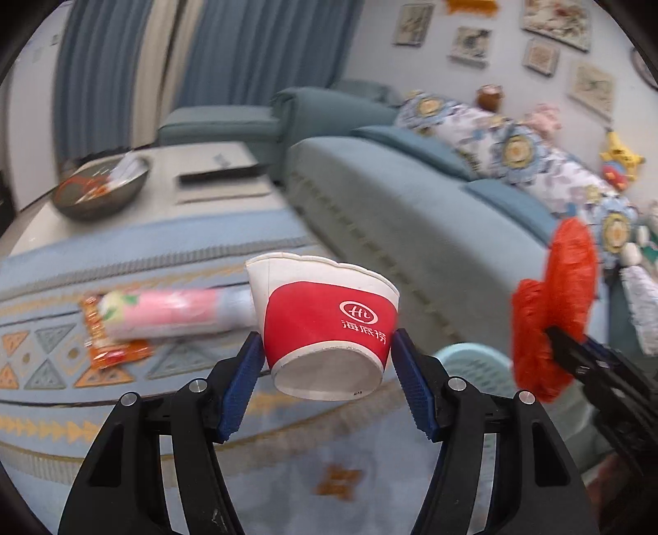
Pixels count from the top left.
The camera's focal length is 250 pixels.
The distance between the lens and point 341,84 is 190.0 centimetres.
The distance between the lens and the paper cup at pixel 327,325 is 10.0 centimetres.
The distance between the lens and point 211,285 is 30.2 centimetres.
